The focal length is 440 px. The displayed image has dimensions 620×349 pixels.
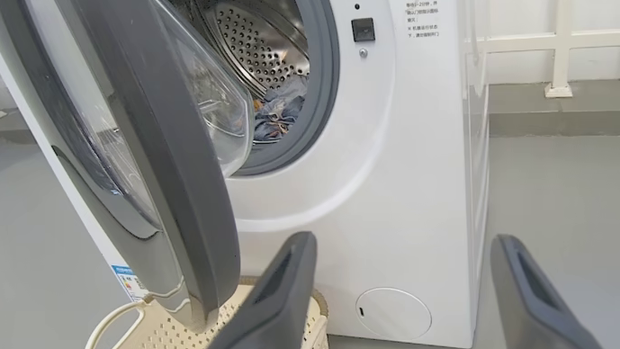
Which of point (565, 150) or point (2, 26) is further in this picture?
point (565, 150)

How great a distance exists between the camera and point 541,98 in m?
1.15

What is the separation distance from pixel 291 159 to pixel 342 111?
0.324 feet

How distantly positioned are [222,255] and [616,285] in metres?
0.65

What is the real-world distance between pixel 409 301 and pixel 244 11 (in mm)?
560

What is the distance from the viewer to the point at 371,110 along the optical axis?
466 mm

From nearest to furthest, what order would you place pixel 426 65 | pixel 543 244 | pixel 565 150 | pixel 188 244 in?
pixel 188 244
pixel 426 65
pixel 543 244
pixel 565 150

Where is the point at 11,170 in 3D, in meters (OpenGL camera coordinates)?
(-0.968, 0.013, -1.623)

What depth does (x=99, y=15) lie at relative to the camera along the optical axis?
0.22 meters

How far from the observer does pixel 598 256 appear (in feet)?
2.28

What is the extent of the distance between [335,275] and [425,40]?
333 millimetres

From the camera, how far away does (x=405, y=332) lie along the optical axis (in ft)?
1.98

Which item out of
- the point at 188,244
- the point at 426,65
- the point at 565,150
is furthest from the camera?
the point at 565,150

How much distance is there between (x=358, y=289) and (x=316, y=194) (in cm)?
14.5

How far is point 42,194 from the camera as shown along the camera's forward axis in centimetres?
140.9

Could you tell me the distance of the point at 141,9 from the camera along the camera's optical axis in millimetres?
230

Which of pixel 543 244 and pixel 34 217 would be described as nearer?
pixel 543 244

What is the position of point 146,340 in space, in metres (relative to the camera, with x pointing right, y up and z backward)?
(-0.220, -0.228, -0.652)

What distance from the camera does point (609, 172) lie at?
915mm

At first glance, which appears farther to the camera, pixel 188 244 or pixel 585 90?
pixel 585 90

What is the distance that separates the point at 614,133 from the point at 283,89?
3.026 feet

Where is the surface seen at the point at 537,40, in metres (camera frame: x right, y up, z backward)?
(0.596, 0.356, -1.084)

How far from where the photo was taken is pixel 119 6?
0.727 feet
